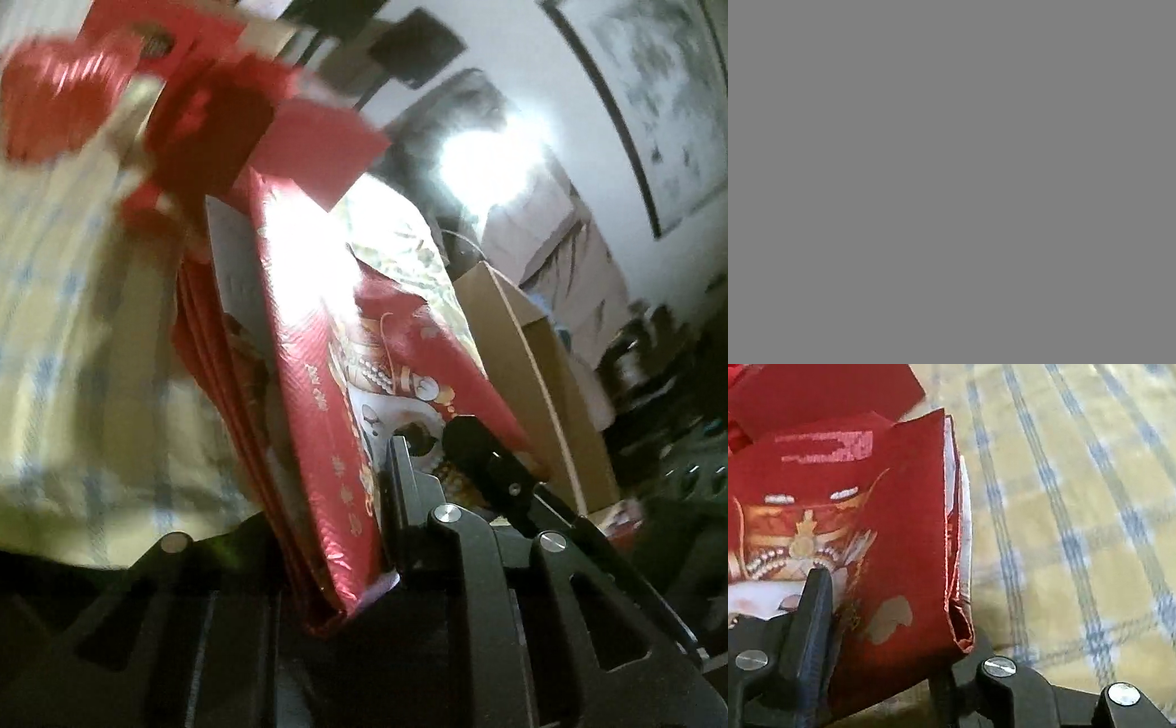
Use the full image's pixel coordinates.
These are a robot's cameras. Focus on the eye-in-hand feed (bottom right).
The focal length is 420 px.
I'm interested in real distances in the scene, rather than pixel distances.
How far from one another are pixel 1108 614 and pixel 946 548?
0.282ft

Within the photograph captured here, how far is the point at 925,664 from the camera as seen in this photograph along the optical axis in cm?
8.7

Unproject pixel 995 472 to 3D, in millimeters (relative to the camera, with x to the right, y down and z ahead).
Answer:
(24, -40, 227)

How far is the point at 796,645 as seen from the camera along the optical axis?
85mm

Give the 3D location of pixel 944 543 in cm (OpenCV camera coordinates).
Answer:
(-0.2, -0.1, 10.5)

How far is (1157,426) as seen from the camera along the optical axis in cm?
19.2

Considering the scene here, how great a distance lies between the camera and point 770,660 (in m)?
0.079

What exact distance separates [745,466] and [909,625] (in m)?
0.125

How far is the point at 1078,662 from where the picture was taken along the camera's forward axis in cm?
14.8

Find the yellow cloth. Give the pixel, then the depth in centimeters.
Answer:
[1121, 460], 19.2 centimeters

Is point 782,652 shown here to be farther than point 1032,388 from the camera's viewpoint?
No

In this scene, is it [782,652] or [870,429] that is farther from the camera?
[870,429]

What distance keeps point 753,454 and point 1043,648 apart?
0.154 m

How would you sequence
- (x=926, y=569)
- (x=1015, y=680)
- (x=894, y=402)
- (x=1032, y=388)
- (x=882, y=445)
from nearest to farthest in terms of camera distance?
(x=1015, y=680) < (x=926, y=569) < (x=882, y=445) < (x=1032, y=388) < (x=894, y=402)

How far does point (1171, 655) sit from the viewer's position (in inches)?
5.21

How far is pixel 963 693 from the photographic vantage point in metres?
0.080

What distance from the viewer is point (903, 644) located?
90 mm

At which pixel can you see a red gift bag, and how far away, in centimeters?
(810,366), 23.5 centimeters

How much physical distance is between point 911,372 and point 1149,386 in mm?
168
